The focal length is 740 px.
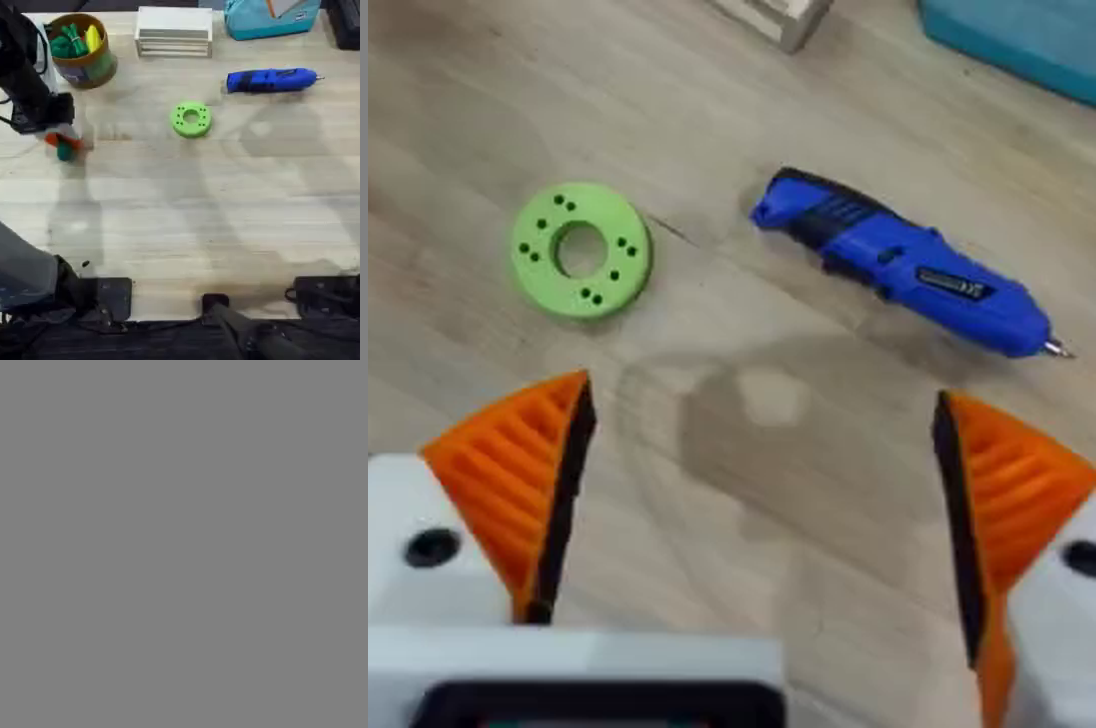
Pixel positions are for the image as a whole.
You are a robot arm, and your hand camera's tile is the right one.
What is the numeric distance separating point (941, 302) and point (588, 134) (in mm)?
257

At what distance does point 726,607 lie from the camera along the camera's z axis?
0.501 m

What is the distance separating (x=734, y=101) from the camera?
0.498 m

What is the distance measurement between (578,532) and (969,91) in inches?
15.70

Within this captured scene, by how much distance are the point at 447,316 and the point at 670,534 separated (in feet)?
0.685

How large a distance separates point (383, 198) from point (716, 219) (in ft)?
0.732

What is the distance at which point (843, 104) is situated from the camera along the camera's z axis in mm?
498

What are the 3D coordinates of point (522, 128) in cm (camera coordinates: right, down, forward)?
(-14.1, -15.9, 49.6)

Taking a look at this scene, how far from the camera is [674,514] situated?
50.0 cm

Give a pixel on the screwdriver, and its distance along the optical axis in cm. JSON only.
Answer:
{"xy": [905, 265], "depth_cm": 45.8}

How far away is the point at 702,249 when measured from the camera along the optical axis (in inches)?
19.62

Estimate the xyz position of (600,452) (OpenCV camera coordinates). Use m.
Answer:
(-0.089, 0.059, 0.499)

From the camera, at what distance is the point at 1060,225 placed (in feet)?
1.641

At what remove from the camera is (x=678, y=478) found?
0.500 metres

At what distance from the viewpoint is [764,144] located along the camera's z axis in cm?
49.8
